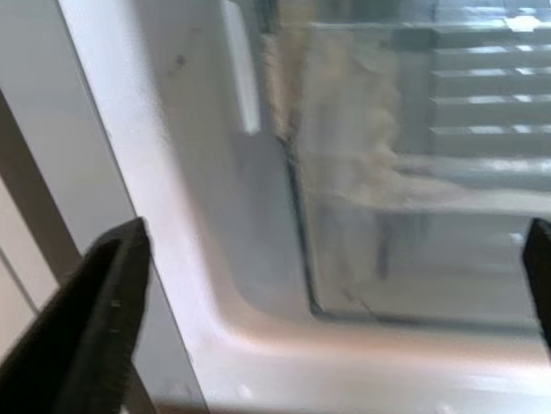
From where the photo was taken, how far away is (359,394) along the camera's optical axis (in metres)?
0.259

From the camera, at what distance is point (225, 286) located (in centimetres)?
24.1

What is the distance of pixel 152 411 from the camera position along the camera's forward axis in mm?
295

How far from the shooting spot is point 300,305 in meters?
0.247

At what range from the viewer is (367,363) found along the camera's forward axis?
25.0cm

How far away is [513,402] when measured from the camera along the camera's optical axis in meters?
0.246

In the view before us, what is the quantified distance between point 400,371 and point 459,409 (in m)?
0.030

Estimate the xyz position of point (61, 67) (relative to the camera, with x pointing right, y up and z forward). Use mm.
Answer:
(-54, 35, 169)

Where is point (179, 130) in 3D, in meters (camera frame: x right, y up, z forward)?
(-0.028, 0.022, 0.195)

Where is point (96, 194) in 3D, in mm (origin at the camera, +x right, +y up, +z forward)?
(-54, 4, 202)

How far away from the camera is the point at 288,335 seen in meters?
0.252

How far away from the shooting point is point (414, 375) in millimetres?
249

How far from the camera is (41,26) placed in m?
0.161
